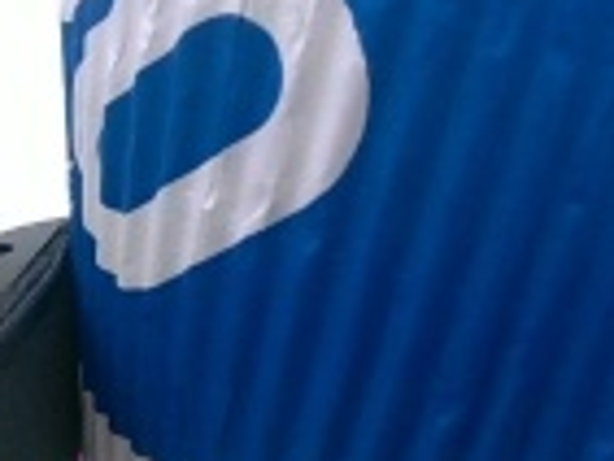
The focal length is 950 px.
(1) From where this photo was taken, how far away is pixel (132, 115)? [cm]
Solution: Roughly 6.6 cm.
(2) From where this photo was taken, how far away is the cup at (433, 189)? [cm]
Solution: Roughly 5.9 cm.
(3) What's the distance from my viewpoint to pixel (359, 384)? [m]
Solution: Roughly 0.063 m.
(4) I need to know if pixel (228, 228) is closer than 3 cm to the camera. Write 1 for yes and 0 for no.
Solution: 0
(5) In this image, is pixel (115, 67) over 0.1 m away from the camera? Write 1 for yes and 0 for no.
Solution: 0
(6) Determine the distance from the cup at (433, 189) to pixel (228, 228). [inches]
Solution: Roughly 0.5 in.
